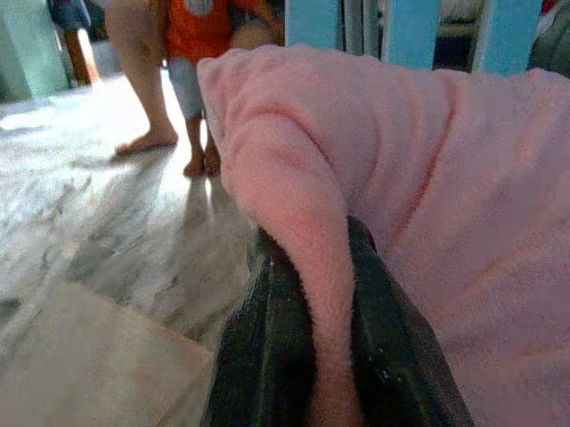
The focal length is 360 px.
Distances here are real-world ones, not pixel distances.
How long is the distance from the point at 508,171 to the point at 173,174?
104.9cm

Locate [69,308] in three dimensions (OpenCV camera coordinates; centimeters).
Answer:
(-38.1, 16.2, 62.6)

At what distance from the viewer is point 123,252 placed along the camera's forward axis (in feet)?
2.54

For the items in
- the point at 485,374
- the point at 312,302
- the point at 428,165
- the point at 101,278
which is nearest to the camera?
the point at 312,302

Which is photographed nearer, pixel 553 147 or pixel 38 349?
pixel 553 147

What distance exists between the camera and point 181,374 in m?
0.52

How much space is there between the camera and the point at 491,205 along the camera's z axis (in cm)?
10.5

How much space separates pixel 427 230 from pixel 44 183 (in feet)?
3.89

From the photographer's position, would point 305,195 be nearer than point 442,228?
Yes

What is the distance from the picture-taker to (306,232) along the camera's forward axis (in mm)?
64

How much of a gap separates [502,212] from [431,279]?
3.1cm

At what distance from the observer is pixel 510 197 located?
106 millimetres

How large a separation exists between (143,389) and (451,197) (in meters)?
0.52

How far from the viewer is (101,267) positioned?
0.73 m

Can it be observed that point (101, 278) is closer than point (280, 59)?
No

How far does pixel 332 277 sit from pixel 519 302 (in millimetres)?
63

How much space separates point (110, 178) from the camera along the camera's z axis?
1.05m

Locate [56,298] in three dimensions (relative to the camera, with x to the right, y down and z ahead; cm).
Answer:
(-41.8, 15.0, 64.7)

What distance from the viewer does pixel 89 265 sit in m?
0.74

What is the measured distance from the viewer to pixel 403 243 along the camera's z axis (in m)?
0.10

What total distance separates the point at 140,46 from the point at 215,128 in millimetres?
1091

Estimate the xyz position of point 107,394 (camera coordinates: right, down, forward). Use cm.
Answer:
(-24.7, 24.5, 49.1)

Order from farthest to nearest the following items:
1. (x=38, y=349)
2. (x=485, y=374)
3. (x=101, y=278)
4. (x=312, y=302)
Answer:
(x=101, y=278)
(x=38, y=349)
(x=485, y=374)
(x=312, y=302)
